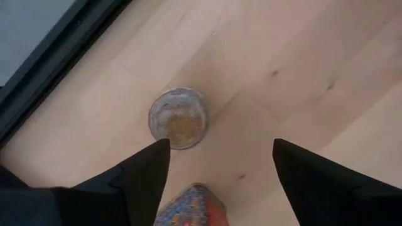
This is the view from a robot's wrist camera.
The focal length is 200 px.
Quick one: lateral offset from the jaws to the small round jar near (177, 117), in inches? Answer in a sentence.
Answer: The sideways correction needed to align the end effector with the small round jar near (177, 117) is 1.0 inches to the left.
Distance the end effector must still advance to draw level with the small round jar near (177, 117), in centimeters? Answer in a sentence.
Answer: The small round jar near (177, 117) lies ahead of the gripper tips, along the gripper axis, by 1.4 centimeters.
